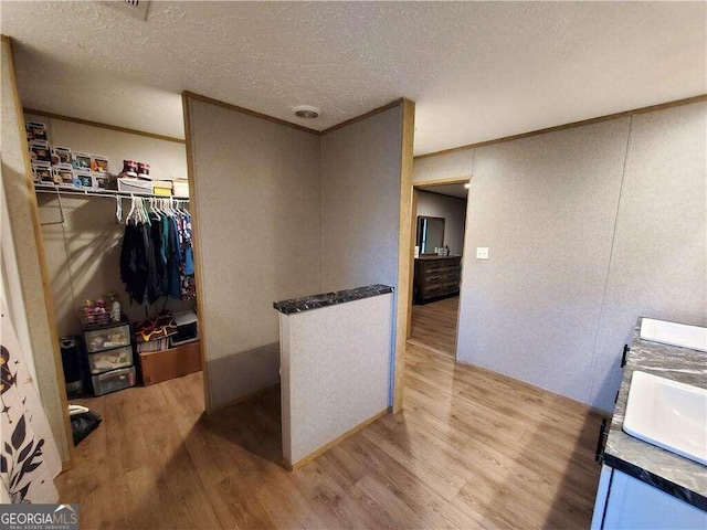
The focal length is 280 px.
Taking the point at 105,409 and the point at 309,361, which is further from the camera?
the point at 105,409

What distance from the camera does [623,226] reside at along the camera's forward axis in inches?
82.4

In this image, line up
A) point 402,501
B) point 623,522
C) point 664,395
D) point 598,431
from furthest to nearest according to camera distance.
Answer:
1. point 598,431
2. point 402,501
3. point 664,395
4. point 623,522

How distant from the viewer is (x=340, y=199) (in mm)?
2473

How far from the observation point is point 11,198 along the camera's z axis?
4.70 ft

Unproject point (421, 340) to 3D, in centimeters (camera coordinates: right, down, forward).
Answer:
(92, 102, 377)

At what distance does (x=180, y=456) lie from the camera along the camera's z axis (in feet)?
5.82

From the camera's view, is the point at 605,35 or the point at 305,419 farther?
the point at 305,419

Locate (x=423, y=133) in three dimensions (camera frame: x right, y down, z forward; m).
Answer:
(0.65, -1.22, 2.59)

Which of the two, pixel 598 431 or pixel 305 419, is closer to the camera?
pixel 305 419

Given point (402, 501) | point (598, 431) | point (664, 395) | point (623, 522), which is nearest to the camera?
point (623, 522)

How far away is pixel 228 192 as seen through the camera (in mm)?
2123

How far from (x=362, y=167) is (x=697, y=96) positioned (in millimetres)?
2177

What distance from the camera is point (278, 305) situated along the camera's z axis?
1548 millimetres

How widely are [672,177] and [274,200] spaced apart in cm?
288

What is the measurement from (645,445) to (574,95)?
1.98 m

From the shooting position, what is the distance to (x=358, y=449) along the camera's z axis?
1.88 metres

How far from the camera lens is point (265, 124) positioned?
7.42 ft

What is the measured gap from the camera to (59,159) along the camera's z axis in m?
2.17

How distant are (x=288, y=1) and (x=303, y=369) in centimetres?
173

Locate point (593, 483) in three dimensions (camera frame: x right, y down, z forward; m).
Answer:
(1.41, 1.28, 1.64)

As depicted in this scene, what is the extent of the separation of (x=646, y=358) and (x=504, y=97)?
5.61 feet

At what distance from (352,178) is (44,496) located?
253 cm
